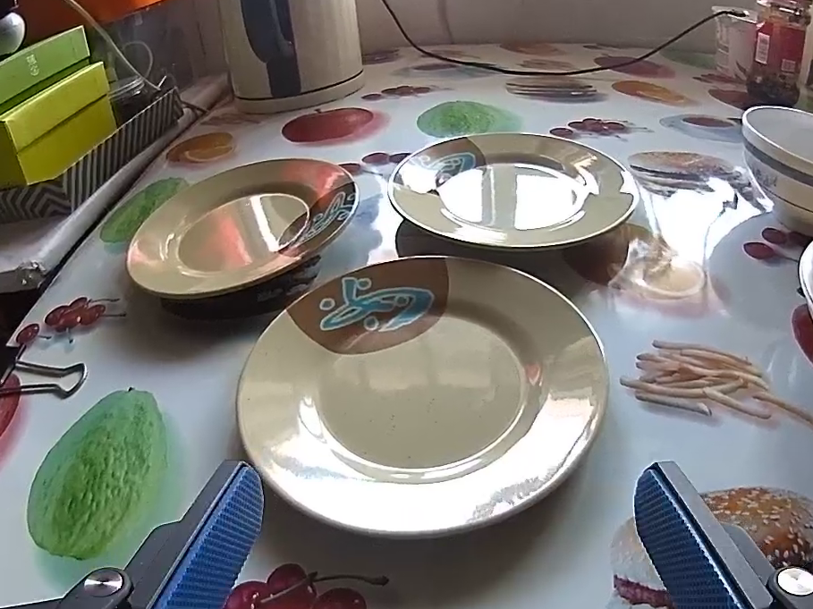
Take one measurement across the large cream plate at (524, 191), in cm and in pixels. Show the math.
Real span ≈ 14.6 cm
Edge pixels: (389, 187), (636, 195)
Span in pixels = √((636 - 389)² + (195 - 187)²) = 247 px
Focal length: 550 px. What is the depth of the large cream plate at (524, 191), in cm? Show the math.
Distance from the camera = focal length × real span / span in pixels = 550 × 14.6 / 247 = 32.5 cm
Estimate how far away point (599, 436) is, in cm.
20.3
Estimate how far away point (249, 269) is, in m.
0.282
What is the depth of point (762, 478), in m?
0.179
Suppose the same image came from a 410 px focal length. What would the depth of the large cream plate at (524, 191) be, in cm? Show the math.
Distance from the camera = focal length × real span / span in pixels = 410 × 14.6 / 247 = 24.2 cm
